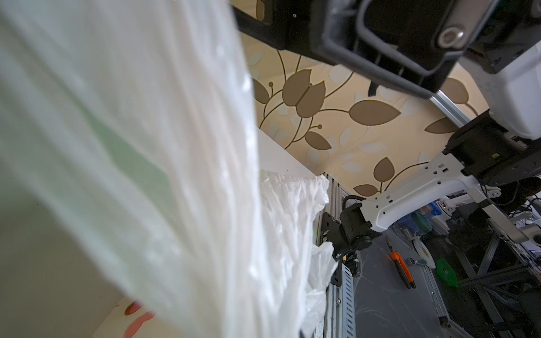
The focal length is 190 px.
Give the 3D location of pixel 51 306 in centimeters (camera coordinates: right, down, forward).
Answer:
(-25.3, 15.0, 21.7)

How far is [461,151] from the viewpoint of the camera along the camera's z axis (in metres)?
0.337

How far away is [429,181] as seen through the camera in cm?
35.9

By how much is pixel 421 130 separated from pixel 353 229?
0.412 metres

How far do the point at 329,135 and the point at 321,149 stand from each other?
0.210 feet

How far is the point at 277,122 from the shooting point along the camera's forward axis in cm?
73.7

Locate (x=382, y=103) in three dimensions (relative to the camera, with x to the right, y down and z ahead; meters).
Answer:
(0.358, -0.193, 0.597)

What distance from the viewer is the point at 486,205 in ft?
1.021

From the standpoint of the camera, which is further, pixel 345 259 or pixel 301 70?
pixel 301 70

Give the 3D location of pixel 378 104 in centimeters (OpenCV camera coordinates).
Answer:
(34.6, -19.2, 60.0)

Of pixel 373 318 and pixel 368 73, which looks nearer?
pixel 368 73

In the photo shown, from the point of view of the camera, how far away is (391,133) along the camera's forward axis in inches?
24.77

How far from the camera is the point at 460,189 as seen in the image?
0.330m

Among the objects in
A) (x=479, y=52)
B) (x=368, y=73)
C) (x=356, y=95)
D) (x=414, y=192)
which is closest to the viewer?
(x=368, y=73)

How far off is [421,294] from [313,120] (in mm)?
663

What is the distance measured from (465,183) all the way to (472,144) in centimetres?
6.6

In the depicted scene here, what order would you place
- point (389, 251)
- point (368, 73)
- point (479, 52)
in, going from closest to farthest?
point (368, 73)
point (479, 52)
point (389, 251)

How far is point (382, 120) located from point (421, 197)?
0.331 m

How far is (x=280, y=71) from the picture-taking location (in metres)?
0.644

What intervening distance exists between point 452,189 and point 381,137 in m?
0.343

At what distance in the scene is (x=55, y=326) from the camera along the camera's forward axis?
21.1 centimetres

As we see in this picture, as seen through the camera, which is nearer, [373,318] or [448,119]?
[373,318]

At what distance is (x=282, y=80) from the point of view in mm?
655
